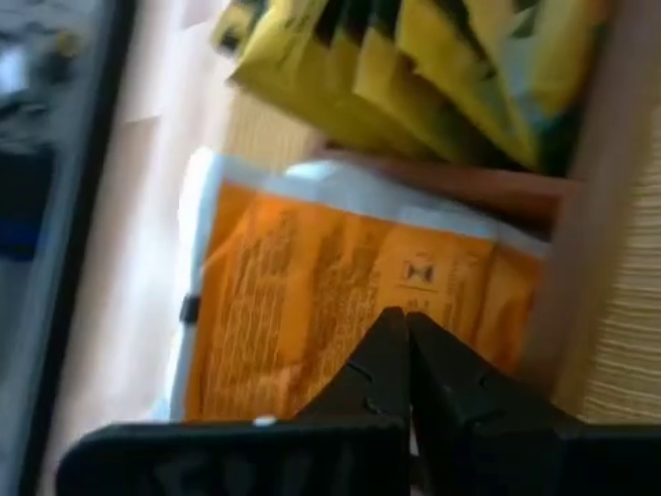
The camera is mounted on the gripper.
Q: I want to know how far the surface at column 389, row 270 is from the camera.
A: 0.104 metres
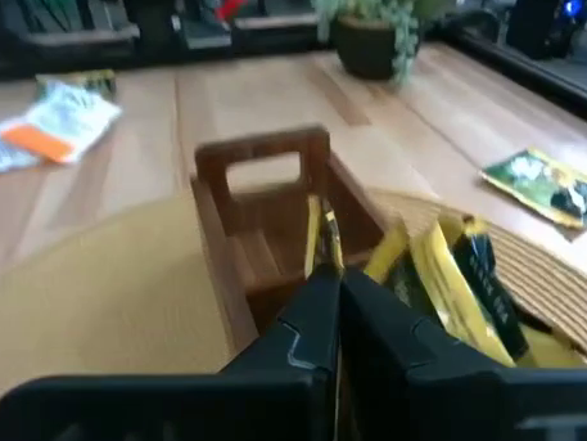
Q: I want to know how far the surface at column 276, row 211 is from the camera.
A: 0.230 metres
